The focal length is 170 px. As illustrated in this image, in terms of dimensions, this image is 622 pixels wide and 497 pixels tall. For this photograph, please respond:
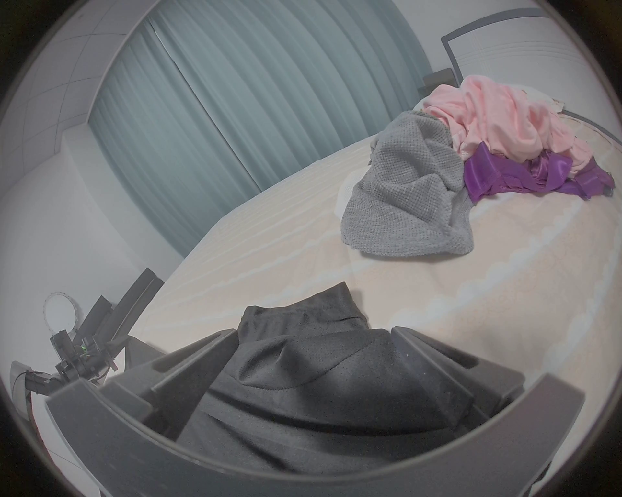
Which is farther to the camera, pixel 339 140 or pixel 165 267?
pixel 165 267

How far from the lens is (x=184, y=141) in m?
1.13

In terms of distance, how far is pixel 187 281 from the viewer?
462mm

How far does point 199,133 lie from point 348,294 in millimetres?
1725

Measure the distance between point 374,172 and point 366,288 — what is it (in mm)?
110

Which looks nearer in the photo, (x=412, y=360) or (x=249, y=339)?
(x=412, y=360)

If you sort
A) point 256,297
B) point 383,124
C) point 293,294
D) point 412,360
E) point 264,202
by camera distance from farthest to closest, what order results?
1. point 383,124
2. point 264,202
3. point 256,297
4. point 293,294
5. point 412,360

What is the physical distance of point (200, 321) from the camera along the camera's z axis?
0.24 m

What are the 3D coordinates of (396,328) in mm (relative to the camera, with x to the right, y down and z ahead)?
(50, 48, 88)

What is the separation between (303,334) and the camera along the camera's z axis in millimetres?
128

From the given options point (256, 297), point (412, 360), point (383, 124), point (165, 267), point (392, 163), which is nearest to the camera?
point (412, 360)

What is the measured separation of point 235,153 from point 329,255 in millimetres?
1439

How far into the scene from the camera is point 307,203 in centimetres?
40.0

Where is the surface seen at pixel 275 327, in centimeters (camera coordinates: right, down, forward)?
(-3.3, 7.3, 14.3)

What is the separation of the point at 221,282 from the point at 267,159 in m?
1.23

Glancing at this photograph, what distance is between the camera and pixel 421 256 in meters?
0.14

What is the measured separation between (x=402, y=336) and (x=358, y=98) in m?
1.43

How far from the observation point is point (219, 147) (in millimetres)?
1175

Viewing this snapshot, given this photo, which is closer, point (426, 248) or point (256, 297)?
point (426, 248)

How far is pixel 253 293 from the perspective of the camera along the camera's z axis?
0.743ft

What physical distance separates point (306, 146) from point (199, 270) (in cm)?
114.1

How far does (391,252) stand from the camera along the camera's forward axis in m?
0.14

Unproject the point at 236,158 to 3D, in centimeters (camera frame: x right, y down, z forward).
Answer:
(-62.8, -76.0, 123.7)
